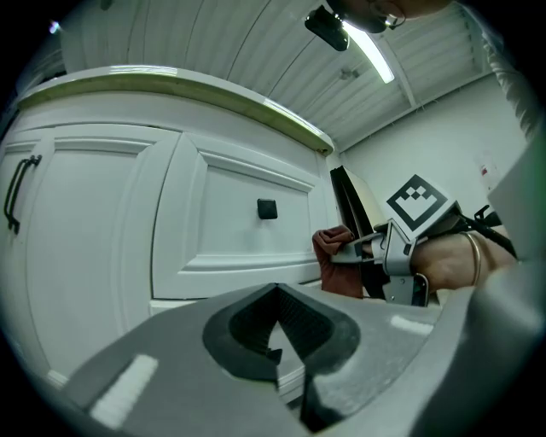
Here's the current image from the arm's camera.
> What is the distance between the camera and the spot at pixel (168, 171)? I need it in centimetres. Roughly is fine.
roughly 13 centimetres
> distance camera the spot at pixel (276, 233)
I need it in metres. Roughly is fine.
roughly 0.20 metres
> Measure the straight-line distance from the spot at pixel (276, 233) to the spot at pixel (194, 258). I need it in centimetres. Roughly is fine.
roughly 12 centimetres
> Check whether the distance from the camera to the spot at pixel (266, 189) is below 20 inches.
yep
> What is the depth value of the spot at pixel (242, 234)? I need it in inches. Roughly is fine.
roughly 7 inches
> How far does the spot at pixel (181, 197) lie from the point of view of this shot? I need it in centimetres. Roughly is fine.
roughly 14 centimetres
